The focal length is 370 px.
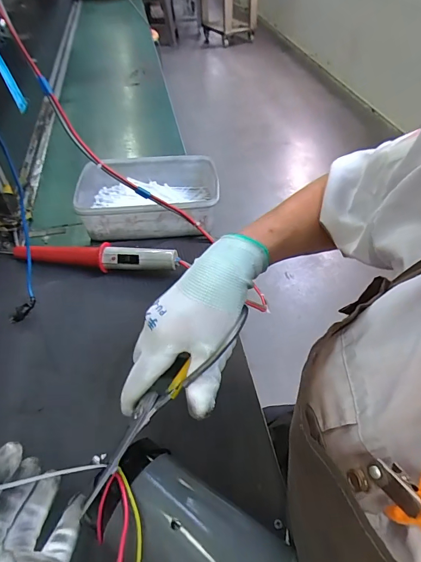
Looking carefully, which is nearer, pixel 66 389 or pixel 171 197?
pixel 66 389

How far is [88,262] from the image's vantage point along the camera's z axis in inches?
21.81

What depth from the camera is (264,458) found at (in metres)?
0.365

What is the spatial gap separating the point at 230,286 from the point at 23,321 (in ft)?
1.083

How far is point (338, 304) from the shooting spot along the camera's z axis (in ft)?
4.439

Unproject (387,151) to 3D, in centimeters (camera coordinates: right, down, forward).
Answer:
(15.2, -11.2, 32.1)

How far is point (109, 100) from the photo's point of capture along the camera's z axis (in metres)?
1.195

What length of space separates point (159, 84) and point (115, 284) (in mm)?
1013

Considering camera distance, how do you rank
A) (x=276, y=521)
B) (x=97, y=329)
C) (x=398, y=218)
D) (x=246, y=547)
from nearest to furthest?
(x=398, y=218), (x=246, y=547), (x=276, y=521), (x=97, y=329)

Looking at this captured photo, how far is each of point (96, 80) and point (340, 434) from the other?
125.0 centimetres

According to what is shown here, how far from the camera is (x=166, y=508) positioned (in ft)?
0.915

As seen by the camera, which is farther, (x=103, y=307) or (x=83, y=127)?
(x=83, y=127)

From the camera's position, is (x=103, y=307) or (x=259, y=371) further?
(x=259, y=371)

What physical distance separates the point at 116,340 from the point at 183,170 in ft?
1.134

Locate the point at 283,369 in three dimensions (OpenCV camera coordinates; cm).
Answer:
(24.7, 30.1, 127.0)

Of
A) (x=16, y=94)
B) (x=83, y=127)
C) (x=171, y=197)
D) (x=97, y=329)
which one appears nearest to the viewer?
(x=16, y=94)

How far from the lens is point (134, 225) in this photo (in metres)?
0.578

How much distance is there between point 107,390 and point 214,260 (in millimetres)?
214

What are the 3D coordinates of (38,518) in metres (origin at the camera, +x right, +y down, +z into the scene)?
(-0.132, 0.183, 0.287)

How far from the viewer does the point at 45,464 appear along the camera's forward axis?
359 mm

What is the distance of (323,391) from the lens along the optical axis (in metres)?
0.222

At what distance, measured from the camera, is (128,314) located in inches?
19.84

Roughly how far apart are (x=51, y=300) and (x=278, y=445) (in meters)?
0.351
